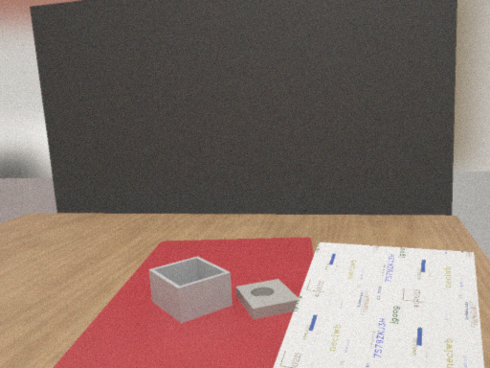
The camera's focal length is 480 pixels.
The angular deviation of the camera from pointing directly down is 79 deg.
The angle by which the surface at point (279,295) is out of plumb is 90 deg.
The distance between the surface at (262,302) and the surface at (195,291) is 0.070 m.
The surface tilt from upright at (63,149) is 0 deg.
